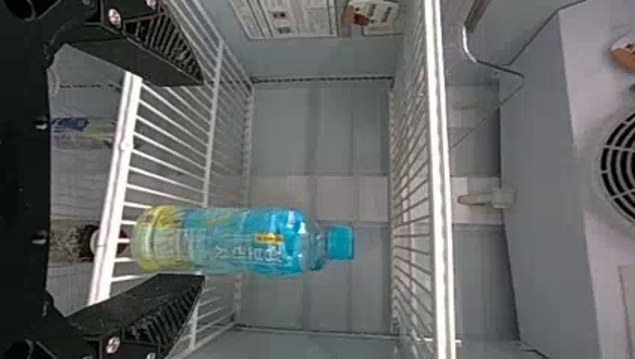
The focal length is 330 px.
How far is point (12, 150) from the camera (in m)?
0.07
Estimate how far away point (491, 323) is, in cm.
54.8
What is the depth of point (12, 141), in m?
0.07
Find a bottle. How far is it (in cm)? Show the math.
Location: (214, 241)
Endpoints: (134, 239), (352, 242)
Span in pixels = sqrt((352 - 134)^2 + (242 - 239)^2) = 218 px
Physical span ≈ 20.1 cm
Distance from the camera = focal length * physical span / span in pixels = 330 * 20.1 / 218 = 30.4 cm
